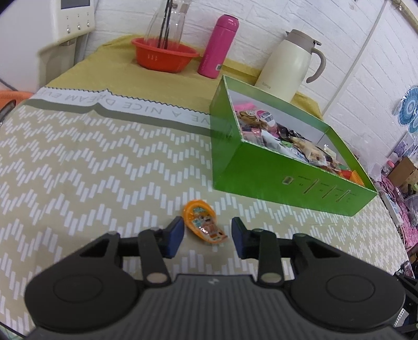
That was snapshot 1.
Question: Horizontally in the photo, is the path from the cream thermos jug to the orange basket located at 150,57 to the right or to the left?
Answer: left

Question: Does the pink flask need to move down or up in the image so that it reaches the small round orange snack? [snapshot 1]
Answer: down

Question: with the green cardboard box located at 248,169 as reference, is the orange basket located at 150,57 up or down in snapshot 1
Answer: up

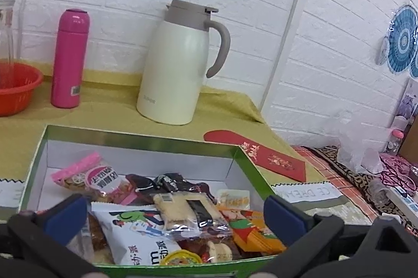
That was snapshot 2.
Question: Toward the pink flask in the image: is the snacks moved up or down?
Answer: up

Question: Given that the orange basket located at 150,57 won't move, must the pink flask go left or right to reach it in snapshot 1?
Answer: left

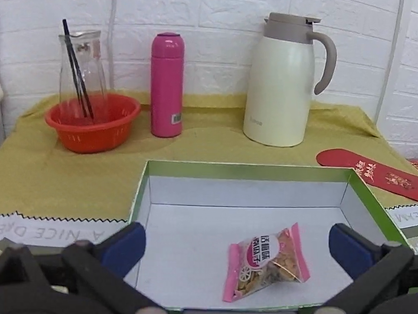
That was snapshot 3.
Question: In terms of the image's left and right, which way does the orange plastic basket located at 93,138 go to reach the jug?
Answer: right

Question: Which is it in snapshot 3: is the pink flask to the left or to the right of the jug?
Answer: left

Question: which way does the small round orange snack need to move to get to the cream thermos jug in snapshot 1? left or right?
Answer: right

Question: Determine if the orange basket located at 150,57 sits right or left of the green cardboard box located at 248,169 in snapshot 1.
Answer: left

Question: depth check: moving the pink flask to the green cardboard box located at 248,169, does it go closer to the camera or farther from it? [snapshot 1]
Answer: closer

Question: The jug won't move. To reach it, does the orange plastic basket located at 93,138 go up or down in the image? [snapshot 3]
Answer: up

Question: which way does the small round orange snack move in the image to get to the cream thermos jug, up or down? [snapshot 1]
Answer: up

